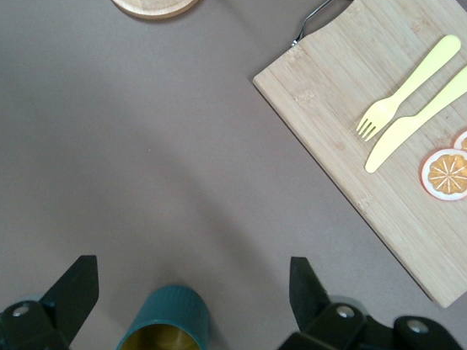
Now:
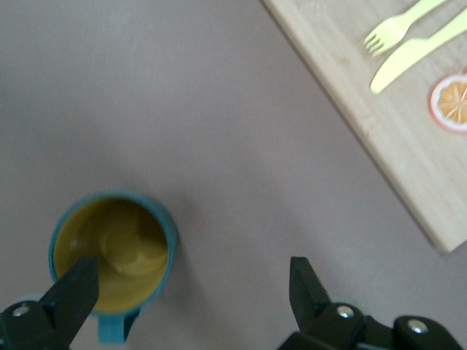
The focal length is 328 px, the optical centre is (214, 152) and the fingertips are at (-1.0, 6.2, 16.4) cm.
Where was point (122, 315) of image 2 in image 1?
out of view
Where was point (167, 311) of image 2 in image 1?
out of view
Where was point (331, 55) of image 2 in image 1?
[327, 142]
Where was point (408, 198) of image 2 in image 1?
[405, 264]
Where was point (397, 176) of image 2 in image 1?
[394, 246]
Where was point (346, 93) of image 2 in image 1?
[343, 177]
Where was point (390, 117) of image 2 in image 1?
[385, 194]
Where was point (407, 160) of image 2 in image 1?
[402, 231]
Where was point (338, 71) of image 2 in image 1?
[334, 156]
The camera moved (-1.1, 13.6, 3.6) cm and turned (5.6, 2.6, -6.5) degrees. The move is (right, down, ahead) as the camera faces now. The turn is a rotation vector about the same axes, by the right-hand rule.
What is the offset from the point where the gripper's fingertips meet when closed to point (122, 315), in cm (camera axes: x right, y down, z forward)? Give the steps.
Same point in image 1: out of view, so can't triangulate
Estimated depth ≈ 21.8 cm
Right of the camera ≈ -6.2 cm
Down from the camera ≈ 11.0 cm
From the fingertips = (right, down, depth) - fingertips = (-6.2, 11.0, 21.8) - (-1.0, 6.2, 16.4) = (-5.2, 4.8, 5.4) cm
If I closed now, would that point be between the fingertips? no
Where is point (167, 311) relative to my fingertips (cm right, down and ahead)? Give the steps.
Same point in image 1: out of view, so can't triangulate
Estimated depth ≈ 30.3 cm
Right of the camera ≈ -4.4 cm
Down from the camera ≈ 14.9 cm
From the fingertips = (right, down, depth) - fingertips = (-4.4, 14.9, 30.3) - (-1.0, 6.2, 16.4) = (-3.4, 8.7, 13.9) cm
If I closed now, would that point be between the fingertips? no
